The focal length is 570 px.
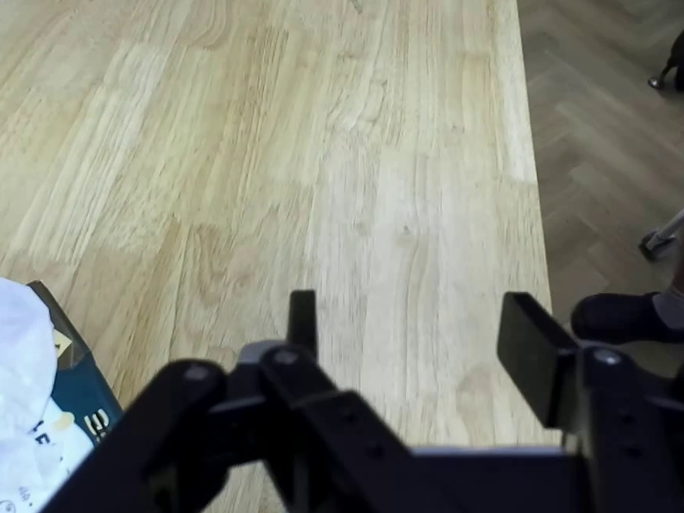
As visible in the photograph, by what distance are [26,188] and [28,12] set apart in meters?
0.220

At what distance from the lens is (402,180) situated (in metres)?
0.484

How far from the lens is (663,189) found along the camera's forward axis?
1611 millimetres

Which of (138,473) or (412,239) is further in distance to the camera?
(412,239)

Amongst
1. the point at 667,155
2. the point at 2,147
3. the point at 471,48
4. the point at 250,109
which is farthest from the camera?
the point at 667,155

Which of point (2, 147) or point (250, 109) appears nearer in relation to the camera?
point (2, 147)

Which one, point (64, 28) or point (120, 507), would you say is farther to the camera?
point (64, 28)

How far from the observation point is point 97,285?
384mm

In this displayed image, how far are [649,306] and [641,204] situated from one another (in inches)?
16.01

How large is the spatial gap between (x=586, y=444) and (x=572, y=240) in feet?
4.813

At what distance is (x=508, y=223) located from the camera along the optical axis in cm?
47.5

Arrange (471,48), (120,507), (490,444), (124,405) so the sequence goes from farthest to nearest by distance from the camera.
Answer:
(471,48)
(490,444)
(124,405)
(120,507)

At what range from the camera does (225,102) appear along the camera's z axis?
503 millimetres

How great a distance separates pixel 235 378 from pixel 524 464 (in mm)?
60

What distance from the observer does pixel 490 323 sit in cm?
41.9

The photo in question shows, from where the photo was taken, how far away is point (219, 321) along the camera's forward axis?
1.262 feet

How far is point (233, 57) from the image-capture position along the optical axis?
1.767ft

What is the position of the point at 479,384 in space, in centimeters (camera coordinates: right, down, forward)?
(9.2, 8.6, 39.1)

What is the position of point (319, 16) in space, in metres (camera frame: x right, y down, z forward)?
(-0.024, -0.250, 0.595)

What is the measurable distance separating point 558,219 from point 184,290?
1288 mm

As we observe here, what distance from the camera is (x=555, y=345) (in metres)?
0.137

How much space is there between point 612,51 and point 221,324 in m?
1.980

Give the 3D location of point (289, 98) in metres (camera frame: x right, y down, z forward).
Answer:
(-0.049, -0.144, 0.519)
